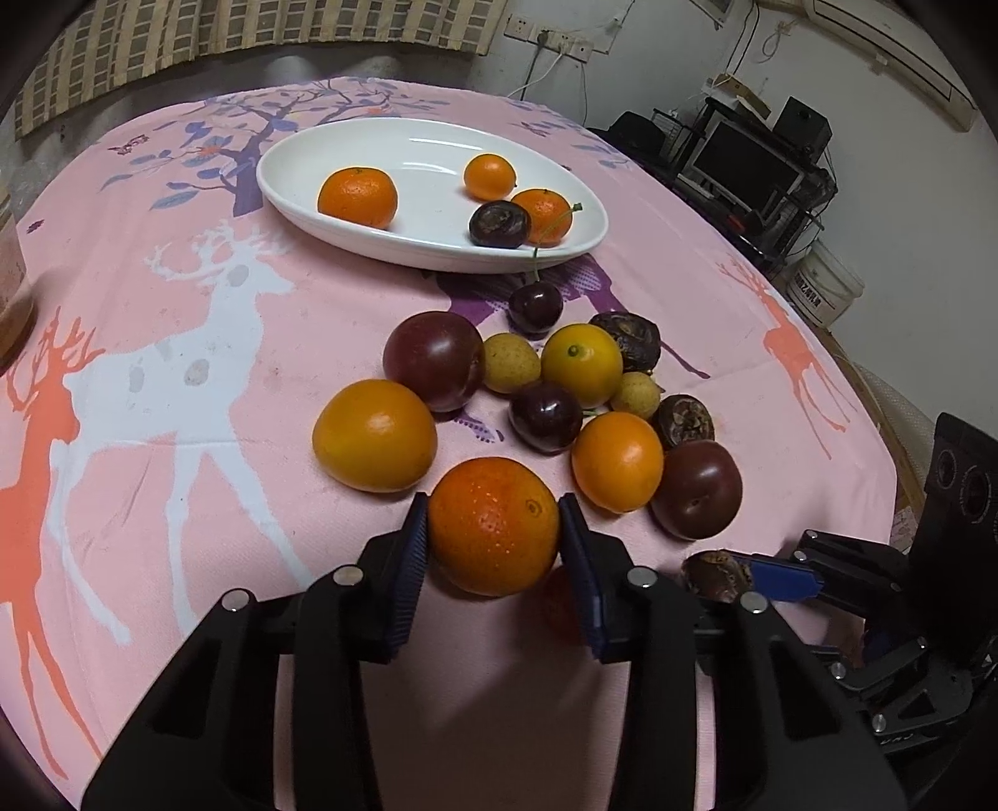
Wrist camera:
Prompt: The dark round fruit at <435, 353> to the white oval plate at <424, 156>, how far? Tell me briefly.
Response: About 26.9 cm apart.

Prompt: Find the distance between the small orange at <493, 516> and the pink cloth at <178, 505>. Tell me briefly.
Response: Best guess: 11.0 cm.

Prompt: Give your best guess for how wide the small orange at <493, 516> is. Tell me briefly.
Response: 3.6 cm, roughly.

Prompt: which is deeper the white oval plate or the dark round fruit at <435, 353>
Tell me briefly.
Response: Looks like the white oval plate.

